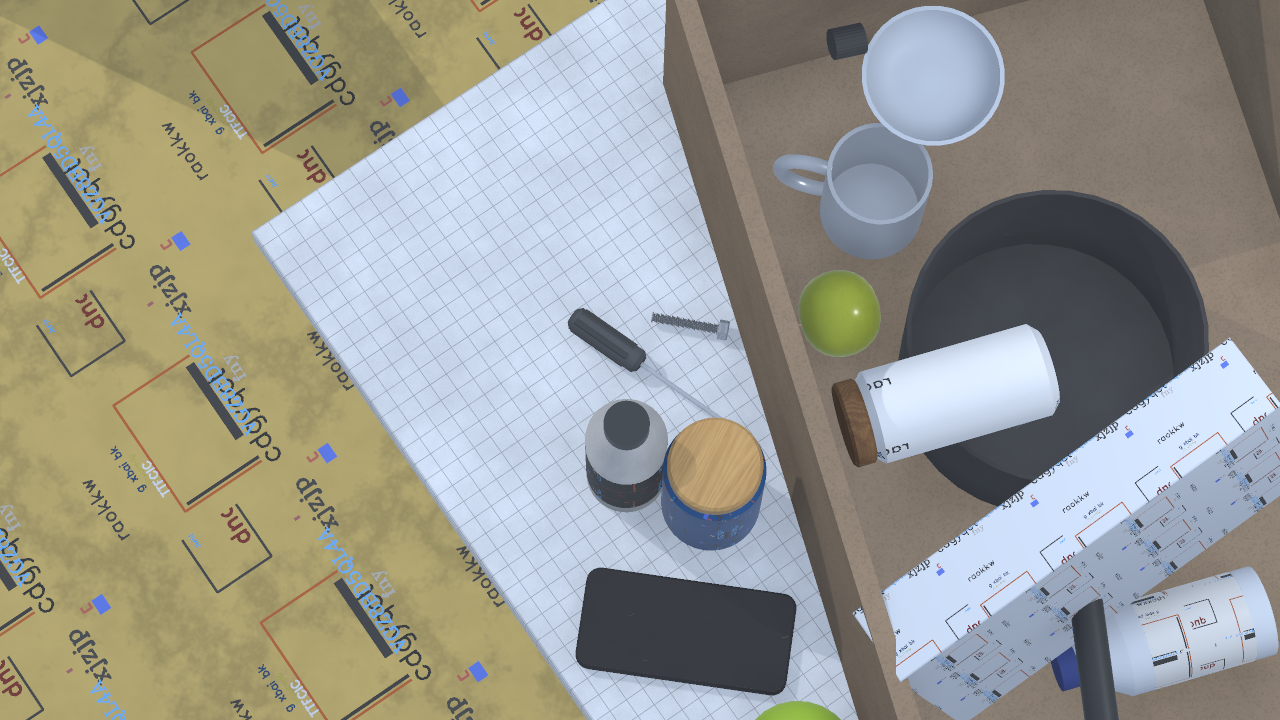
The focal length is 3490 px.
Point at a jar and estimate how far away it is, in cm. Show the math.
Location: (712, 484)
Opposite edges: (662, 480), (763, 488)
Span in the image = sqrt((763 - 662)^2 + (488 - 480)^2) = 101 px
Real span: about 6.6 cm
Distance = focal length * real span / span in the image = 3490 * 6.6 / 101 = 228.1 cm
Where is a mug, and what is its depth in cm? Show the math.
Location: (867, 190)
Opposite edges: (836, 145), (914, 236)
Span in the image = sqrt((914 - 836)^2 + (236 - 145)^2) = 120 px
Real span: about 8.3 cm
Distance = focal length * real span / span in the image = 3490 * 8.3 / 120 = 241.4 cm
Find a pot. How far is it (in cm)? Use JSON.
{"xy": [1092, 329], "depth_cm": 242.1}
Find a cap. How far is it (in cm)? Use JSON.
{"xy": [847, 41], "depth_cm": 234.3}
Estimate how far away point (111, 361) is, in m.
3.389
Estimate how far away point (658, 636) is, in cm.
236.6
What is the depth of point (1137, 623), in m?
2.315
